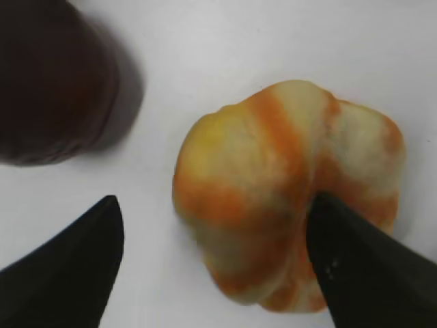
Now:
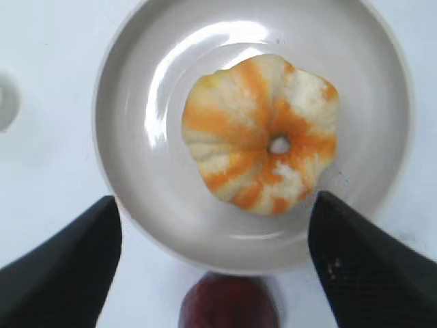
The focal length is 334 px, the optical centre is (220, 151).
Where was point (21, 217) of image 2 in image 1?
out of view
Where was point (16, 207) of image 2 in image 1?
out of view
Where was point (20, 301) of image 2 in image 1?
on the gripper
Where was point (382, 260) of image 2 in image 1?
on the gripper
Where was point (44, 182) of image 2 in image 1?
out of view
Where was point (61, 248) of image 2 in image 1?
on the gripper
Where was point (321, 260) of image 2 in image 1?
on the gripper
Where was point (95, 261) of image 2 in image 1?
on the gripper
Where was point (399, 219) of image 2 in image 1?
out of view
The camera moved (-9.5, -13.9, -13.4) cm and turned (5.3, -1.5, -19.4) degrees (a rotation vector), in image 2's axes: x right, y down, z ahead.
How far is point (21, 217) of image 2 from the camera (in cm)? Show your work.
In image 1: out of view, so can't triangulate
Depth by eye ≈ 30.9 cm
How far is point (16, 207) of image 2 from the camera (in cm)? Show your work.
In image 1: out of view, so can't triangulate
Depth by eye ≈ 30.9 cm
